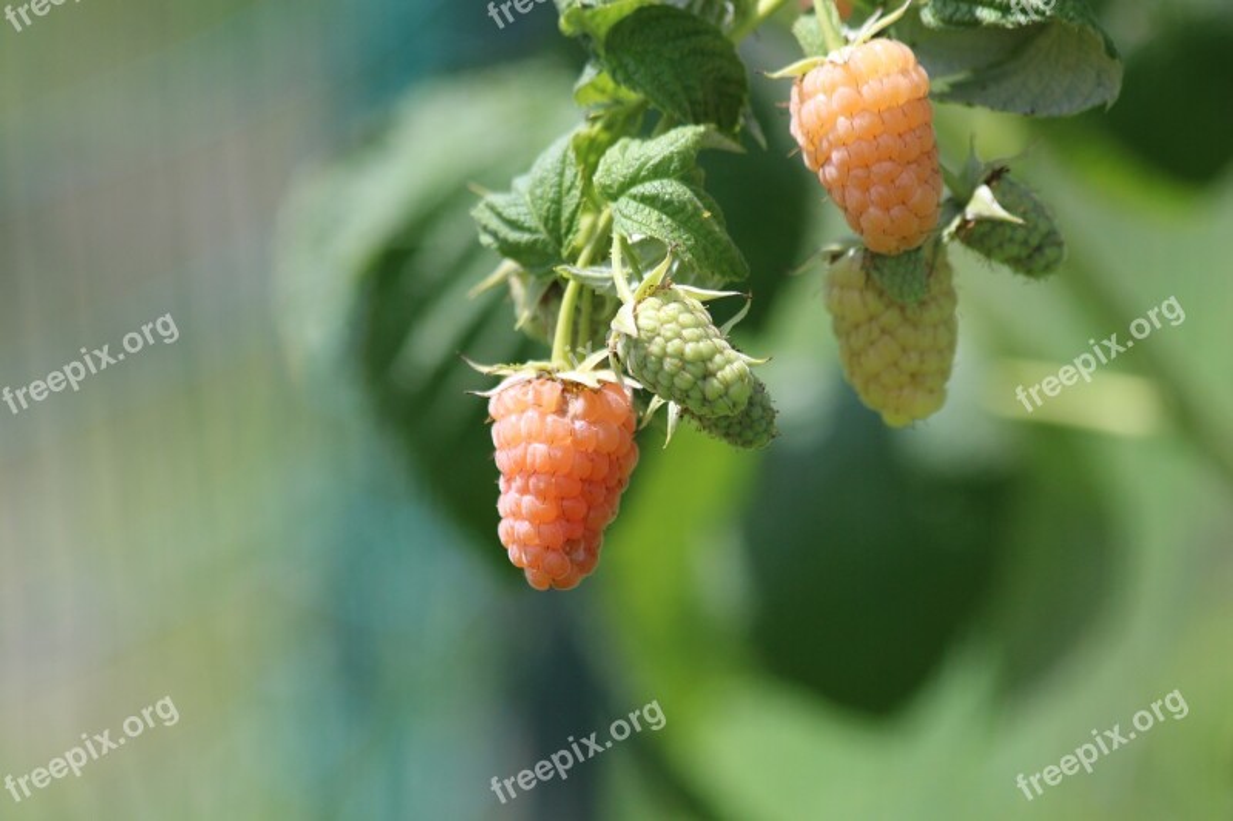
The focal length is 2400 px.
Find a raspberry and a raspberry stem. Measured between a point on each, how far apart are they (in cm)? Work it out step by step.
Raspberry: at (873, 142), depth: about 27.4 cm
Raspberry stem: at (575, 291), depth: about 28.8 cm
Gap across the image: about 3.8 cm
Depth gap = 28.8 - 27.4 = 1.4 cm
Total distance = sqrt(gap across the image^2 + depth gap^2) = sqrt(3.8^2 + 1.4^2) = 4.0 cm
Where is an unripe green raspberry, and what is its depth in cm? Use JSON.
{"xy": [894, 341], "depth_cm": 29.2}
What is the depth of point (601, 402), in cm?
28.0
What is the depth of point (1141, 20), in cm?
41.5
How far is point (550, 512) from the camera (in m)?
0.277
